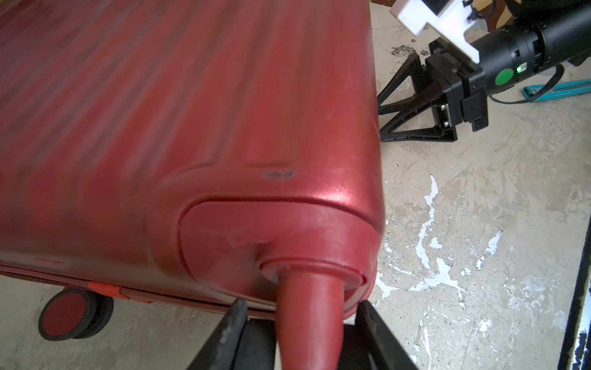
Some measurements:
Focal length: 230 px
Q: Which would the camera see as farther away: point column 323, row 89 or point column 422, row 363?
A: point column 422, row 363
Q: How far from the camera would you say point column 435, row 83 is? (Unit: centimeters) Just the number.
A: 22.1
Q: Which of point column 276, row 99 and point column 120, row 36 is at the greater distance from the camera?
A: point column 120, row 36
Q: Tell me the distance between point column 435, row 83 and point column 276, row 99. (Unit: centimeters) Just the number.
A: 20.8
Q: Which is the more faraway one, point column 307, row 153 or point column 566, row 152?
A: point column 566, row 152
Q: Distance between point column 120, row 36 and point column 566, row 152 please
(Unit: centimeters) Just the number.
A: 58.0
